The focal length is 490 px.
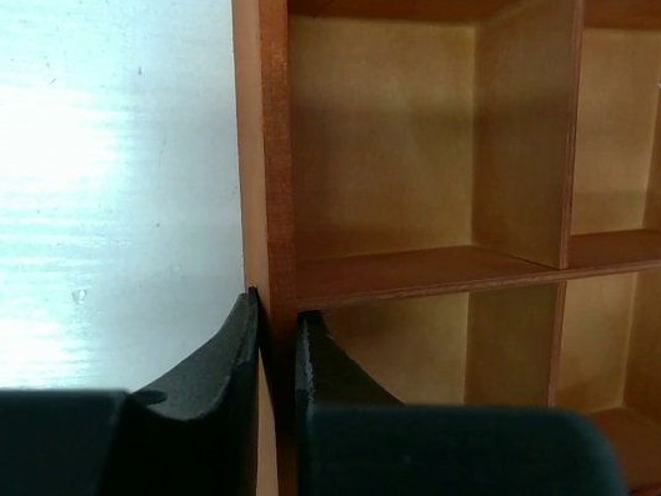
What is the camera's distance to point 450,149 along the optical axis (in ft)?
0.586

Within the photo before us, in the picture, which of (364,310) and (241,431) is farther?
(364,310)

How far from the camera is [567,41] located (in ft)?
0.446

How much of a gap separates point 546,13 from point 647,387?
0.166 meters

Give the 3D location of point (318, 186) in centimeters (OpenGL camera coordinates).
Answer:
(-0.4, 2.1, -16.7)

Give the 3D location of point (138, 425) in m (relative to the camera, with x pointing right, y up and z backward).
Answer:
(-0.017, -0.015, -0.041)

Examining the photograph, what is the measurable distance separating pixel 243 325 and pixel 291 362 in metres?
0.018

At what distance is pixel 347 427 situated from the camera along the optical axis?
35mm

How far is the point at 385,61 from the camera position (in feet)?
0.539

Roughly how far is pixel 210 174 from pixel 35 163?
0.170 ft

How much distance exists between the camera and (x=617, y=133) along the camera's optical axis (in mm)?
197

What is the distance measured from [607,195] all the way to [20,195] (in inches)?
8.43

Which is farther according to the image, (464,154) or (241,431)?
(464,154)

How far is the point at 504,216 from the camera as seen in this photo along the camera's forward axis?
16.9 centimetres

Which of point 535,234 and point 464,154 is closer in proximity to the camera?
point 535,234

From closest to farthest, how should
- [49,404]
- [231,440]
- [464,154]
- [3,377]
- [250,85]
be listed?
[49,404] → [231,440] → [250,85] → [3,377] → [464,154]

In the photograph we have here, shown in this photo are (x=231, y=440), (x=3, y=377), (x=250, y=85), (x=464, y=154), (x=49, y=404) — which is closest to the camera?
(x=49, y=404)

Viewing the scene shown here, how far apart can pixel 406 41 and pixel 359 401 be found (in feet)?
0.427

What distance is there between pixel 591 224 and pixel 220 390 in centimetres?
17.7

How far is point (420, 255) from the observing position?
0.174 metres

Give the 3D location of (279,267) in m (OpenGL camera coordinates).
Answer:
(-0.012, -0.005, -0.118)

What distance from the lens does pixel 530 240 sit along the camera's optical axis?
15.9 cm

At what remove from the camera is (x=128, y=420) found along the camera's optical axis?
0.130 feet
